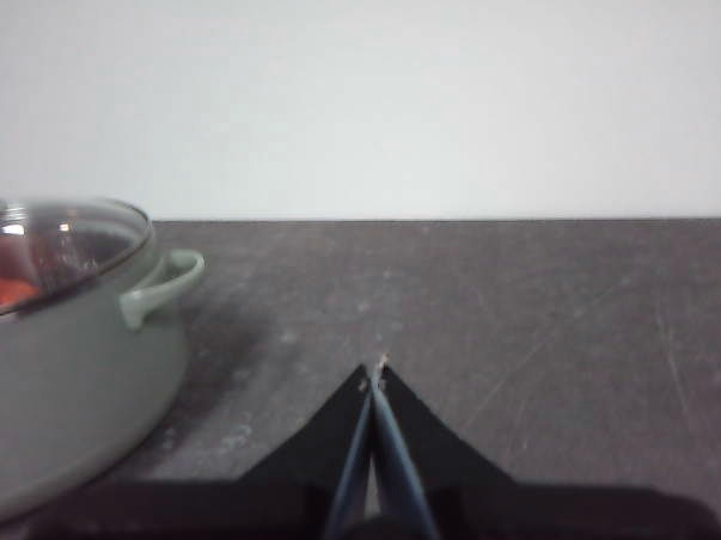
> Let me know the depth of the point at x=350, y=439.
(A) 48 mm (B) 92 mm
B
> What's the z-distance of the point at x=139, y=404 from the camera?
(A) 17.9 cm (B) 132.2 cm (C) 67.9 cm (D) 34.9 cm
D
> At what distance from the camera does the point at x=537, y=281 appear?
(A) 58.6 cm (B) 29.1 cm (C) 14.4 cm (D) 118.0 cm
A
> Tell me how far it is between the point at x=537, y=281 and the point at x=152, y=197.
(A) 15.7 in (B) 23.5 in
B
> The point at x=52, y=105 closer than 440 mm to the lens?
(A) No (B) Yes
A
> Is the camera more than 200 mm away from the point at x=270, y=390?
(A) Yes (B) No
A
